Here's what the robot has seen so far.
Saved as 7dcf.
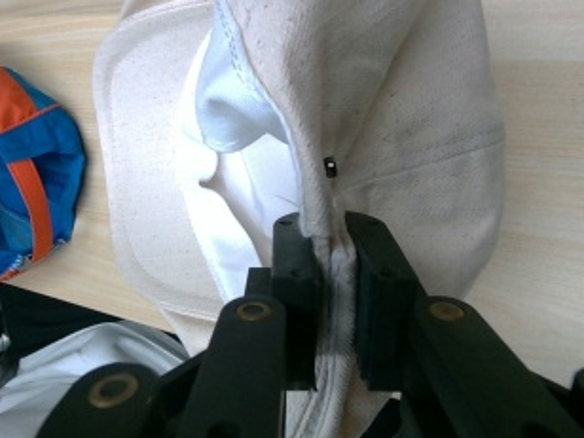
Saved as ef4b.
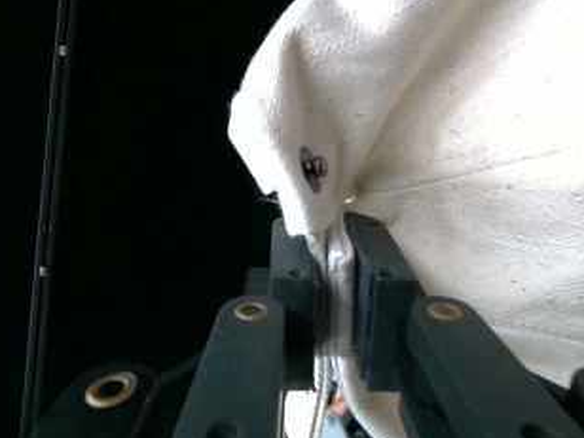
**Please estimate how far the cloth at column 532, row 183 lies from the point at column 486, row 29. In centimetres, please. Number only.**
4.6

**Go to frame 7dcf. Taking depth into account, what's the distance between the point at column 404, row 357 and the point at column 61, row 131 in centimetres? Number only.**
29.0

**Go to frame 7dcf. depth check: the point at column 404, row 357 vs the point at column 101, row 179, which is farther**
point at column 101, row 179

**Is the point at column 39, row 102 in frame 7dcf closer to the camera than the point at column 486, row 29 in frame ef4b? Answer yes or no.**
No.

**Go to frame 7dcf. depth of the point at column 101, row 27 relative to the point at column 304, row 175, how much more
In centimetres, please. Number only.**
19.2

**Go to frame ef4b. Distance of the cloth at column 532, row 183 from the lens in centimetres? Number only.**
12.1

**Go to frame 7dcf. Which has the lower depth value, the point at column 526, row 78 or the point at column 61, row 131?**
point at column 526, row 78

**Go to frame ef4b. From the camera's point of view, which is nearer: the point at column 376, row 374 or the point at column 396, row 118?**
point at column 376, row 374

